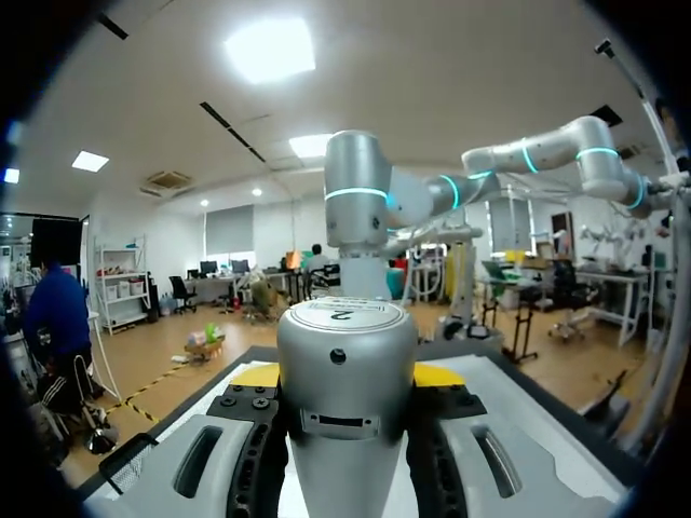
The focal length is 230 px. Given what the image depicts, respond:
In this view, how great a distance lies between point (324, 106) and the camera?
2001 millimetres

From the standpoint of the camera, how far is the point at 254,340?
272.0 cm

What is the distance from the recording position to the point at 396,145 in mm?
3032

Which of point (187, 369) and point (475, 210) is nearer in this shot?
point (187, 369)

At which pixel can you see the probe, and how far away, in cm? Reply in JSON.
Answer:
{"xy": [346, 378], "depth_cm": 6.4}

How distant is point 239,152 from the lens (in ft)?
8.909

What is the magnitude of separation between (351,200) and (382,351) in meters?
0.274

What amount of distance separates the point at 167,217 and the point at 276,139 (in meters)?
3.513

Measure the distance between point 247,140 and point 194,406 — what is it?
3087 mm

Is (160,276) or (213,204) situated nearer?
(160,276)

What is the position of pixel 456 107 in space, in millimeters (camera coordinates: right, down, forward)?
(1191, -1818, 1925)

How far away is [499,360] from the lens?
16.40 inches

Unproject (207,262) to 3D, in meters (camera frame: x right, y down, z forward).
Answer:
(-3.473, -0.108, 4.772)

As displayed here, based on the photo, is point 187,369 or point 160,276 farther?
point 160,276

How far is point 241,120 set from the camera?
6.440 ft

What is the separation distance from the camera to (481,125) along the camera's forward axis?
2.211 meters

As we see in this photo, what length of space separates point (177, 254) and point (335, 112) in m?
4.648

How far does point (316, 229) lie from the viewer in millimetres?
4835
